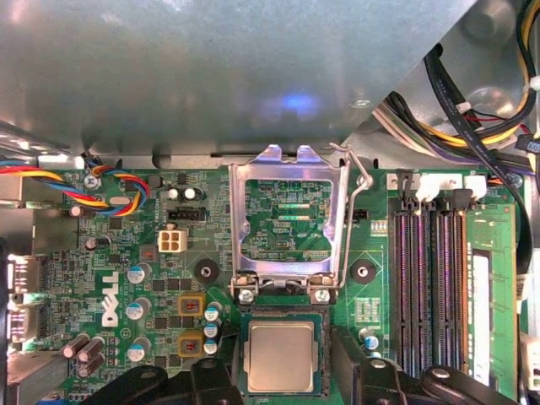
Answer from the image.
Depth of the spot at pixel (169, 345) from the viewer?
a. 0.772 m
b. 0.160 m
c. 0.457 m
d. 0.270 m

b

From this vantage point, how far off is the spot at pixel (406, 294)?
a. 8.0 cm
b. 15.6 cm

b

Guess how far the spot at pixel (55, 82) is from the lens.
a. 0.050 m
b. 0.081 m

b

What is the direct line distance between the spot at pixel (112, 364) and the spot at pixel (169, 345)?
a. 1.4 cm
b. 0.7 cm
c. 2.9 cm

c

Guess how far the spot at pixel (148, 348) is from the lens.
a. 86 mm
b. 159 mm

b

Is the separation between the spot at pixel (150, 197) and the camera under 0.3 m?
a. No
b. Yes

b

